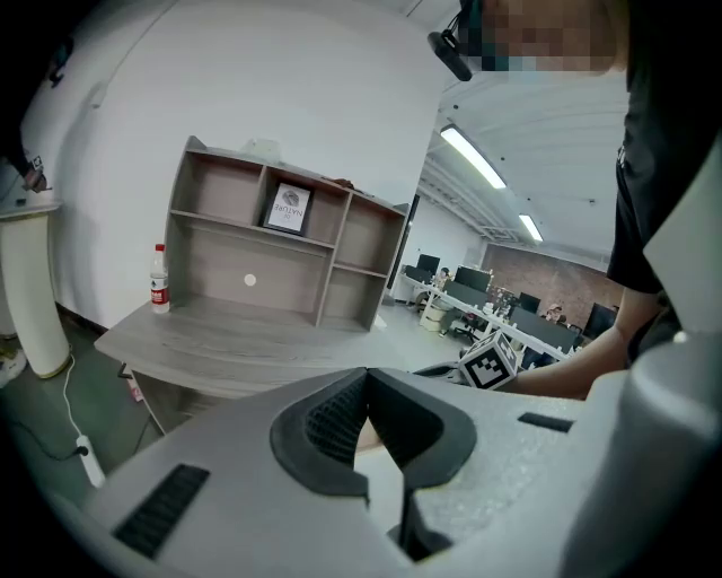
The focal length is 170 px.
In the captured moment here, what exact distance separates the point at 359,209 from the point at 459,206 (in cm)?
427.5

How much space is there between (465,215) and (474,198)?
1051 millimetres

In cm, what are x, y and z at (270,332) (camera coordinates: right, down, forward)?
(-32.3, 16.3, 54.3)

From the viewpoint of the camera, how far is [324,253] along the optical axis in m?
0.717

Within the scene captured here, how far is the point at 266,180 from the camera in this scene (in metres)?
0.484

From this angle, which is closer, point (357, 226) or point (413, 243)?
point (357, 226)

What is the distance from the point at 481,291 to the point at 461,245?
2.928 m

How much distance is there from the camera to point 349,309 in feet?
2.795

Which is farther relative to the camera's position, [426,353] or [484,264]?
[484,264]

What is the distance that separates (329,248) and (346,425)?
2.077ft

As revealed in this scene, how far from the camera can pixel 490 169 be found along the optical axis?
4.897 ft

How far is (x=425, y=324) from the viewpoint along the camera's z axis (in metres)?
3.088

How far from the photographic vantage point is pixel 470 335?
2899 mm

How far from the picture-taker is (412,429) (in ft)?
0.217

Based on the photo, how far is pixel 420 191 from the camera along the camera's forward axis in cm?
354.0

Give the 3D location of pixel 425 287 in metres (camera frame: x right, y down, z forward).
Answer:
(1.205, 0.028, 3.123)

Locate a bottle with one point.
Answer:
[159,280]

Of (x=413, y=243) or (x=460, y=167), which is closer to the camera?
(x=460, y=167)
